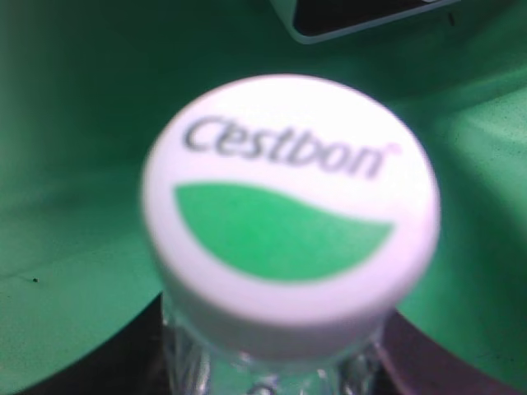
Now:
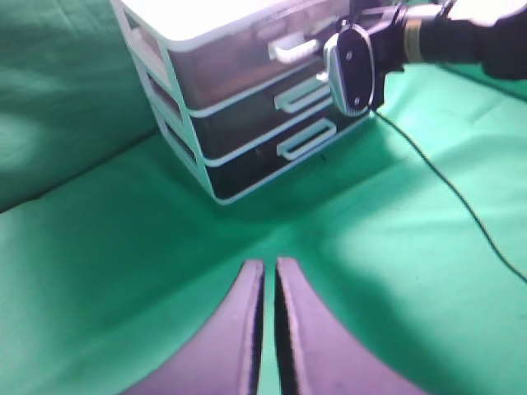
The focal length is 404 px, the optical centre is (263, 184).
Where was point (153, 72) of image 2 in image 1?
out of view
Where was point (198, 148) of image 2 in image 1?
out of view
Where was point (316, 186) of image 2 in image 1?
[435, 55]
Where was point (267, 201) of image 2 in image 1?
[361, 55]
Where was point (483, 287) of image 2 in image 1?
out of view
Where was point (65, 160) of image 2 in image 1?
out of view
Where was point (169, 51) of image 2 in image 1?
out of view
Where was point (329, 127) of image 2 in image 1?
out of view
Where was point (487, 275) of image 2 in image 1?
out of view
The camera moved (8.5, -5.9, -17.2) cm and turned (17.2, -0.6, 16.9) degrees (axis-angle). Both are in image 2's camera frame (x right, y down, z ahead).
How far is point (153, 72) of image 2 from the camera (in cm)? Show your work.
In image 1: out of view, so can't triangulate
Depth by eye ≈ 57.6 cm
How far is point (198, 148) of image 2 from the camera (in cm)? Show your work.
In image 1: out of view, so can't triangulate
Depth by eye ≈ 58.4 cm
